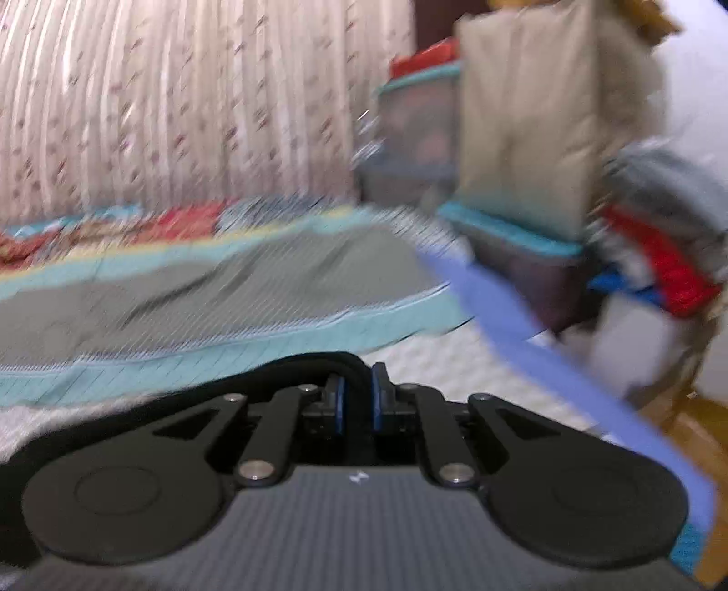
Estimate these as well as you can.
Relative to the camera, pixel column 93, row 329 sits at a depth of 45.9 cm.
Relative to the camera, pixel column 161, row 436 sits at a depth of 6.5 cm.
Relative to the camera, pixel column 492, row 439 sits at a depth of 6.8 cm.
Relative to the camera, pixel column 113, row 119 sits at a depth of 85.6 cm.
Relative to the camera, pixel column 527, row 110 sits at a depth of 43.6 cm.
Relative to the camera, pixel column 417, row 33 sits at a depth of 108.1 cm.
